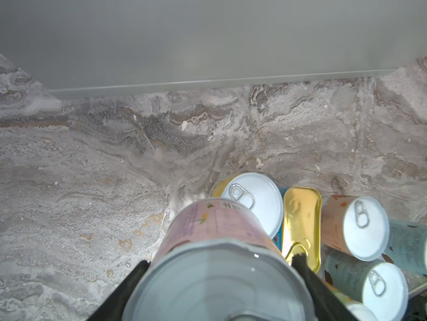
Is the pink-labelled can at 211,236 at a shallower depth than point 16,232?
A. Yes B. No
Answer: A
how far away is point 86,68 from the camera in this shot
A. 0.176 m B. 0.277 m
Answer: A
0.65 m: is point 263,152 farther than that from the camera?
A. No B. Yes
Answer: A
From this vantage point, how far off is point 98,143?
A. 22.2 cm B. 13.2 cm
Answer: A
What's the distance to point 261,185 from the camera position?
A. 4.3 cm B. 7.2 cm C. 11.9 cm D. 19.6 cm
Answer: D
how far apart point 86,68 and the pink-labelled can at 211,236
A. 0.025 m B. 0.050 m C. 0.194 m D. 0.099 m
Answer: C
